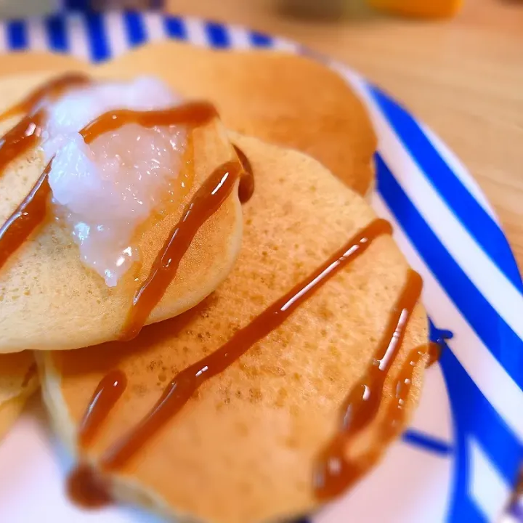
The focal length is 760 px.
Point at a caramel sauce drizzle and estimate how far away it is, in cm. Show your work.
Position in the image: (233, 350)
Edge pixels: (100, 465), (386, 221)
Size in pixels = sqrt((386 - 100)^2 + (465 - 221)^2) = 376 px
True size ≈ 8.8 cm
Distance = focal length * true size / size in pixels = 760 * 8.8 / 376 = 17.8 cm
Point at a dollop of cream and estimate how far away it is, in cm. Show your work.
Position in the image: (112, 170)
Edge pixels: (107, 283), (120, 83)
Size in pixels = sqrt((120 - 107)^2 + (283 - 83)^2) = 200 px
True size ≈ 4.8 cm
Distance = focal length * true size / size in pixels = 760 * 4.8 / 200 = 18.2 cm
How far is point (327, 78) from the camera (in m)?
0.257
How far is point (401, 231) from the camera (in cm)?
22.2
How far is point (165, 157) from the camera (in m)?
0.190
